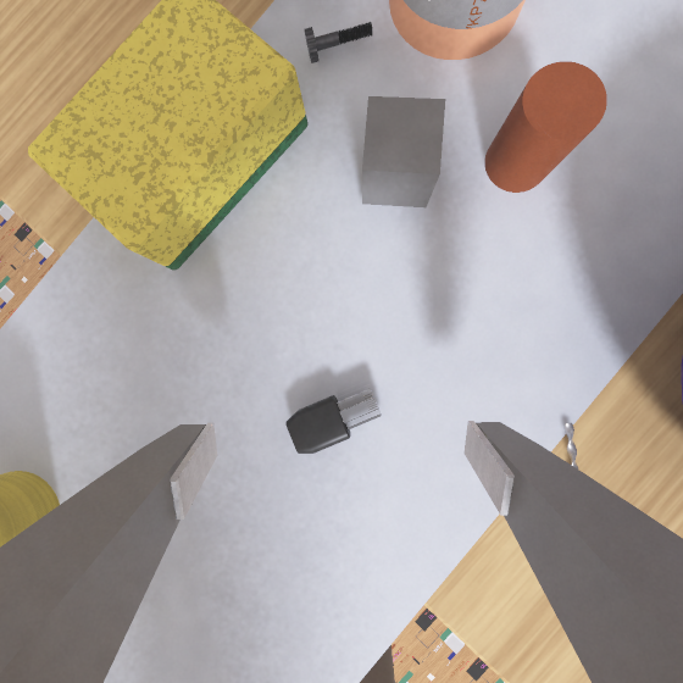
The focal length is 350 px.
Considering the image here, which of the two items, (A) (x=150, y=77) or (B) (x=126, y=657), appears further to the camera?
(B) (x=126, y=657)

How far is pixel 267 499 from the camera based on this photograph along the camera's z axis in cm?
15.3

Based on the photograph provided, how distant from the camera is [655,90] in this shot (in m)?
0.152

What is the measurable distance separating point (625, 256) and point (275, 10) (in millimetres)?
192

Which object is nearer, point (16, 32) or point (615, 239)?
point (615, 239)

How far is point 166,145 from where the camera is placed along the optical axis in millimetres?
130

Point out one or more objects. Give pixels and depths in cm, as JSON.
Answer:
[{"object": "bolt", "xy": [334, 38], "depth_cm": 15.4}, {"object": "sponge", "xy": [175, 128], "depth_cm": 13.0}, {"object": "block", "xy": [401, 150], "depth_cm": 12.9}, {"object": "plug", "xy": [331, 421], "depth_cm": 14.2}, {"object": "cylinder", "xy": [545, 125], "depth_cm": 11.7}]

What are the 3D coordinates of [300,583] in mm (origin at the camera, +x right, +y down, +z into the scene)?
(-17, 103, 151)

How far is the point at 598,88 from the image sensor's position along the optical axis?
0.384 feet

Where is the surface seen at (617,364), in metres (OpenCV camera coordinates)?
(0.115, 0.009, 0.148)

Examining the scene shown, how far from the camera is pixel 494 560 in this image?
0.147 metres

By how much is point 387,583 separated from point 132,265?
0.587 feet

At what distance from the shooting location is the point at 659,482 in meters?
0.144

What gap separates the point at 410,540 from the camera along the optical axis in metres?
0.149

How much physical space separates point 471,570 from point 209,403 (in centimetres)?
13.2

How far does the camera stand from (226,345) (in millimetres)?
158

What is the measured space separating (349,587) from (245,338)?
115 millimetres
